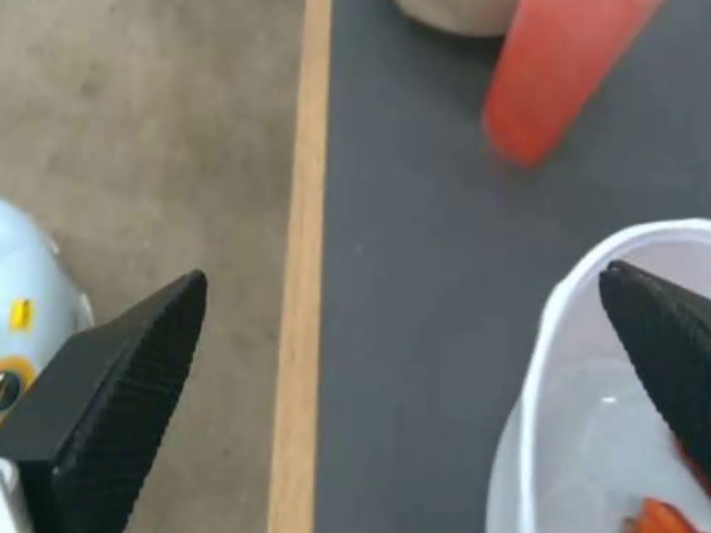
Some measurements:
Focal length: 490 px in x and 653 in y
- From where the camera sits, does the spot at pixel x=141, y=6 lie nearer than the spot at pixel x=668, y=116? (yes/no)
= No.
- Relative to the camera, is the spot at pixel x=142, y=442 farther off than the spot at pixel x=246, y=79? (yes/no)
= No.
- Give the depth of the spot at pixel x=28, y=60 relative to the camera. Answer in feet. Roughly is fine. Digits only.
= 4
